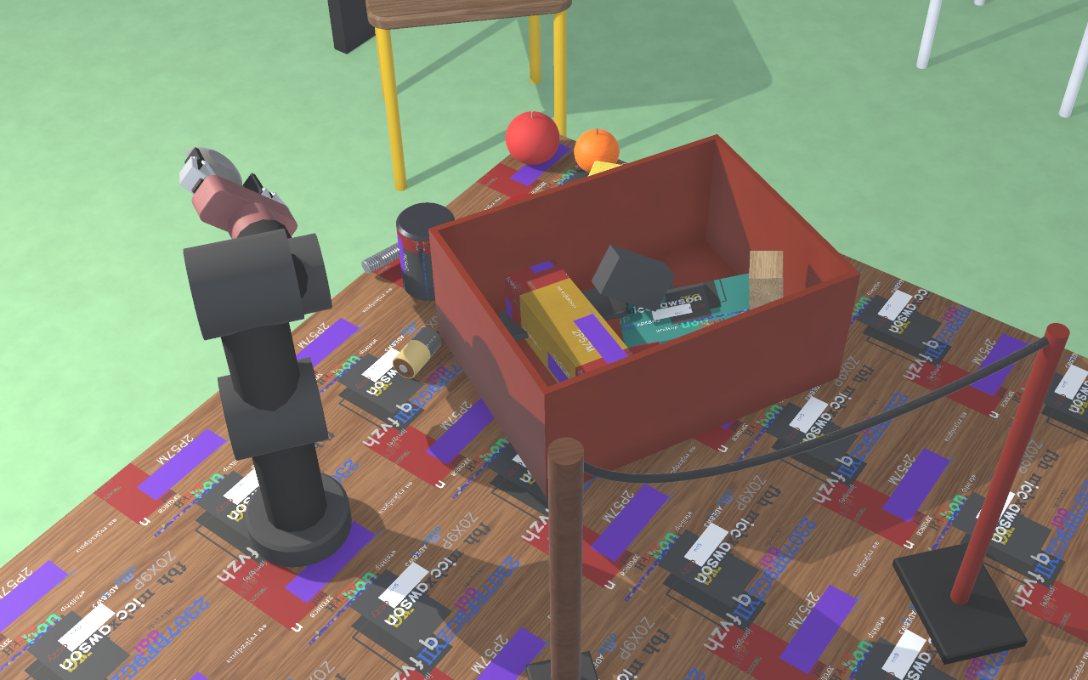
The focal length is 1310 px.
(1) How far back from the lens is the battery at column 416, row 353?
Solution: About 5.2 ft.
(2) Give the 3D distance separating the spot at column 890, row 640 and the block at column 765, row 277.
Solution: About 1.4 ft.
(3) How do the spot at column 393, row 363 and the spot at column 890, row 602 compare, which is closer to the camera?
Solution: The spot at column 890, row 602.
(4) How far from the camera would you say the block at column 765, row 277 is?
Solution: About 4.9 ft.
(5) Do you think the box at column 560, row 321 or the spot at column 827, row 229 is closer to the camera?
Solution: The box at column 560, row 321.
(6) What's the z-distance of the spot at column 708, row 32 from the camera?
Solution: About 11.6 ft.
(7) The spot at column 790, row 514 and the spot at column 420, row 162: which of them is farther from the lens?
Solution: The spot at column 420, row 162.
(8) distance camera the spot at column 890, row 640
Solution: About 4.4 ft.
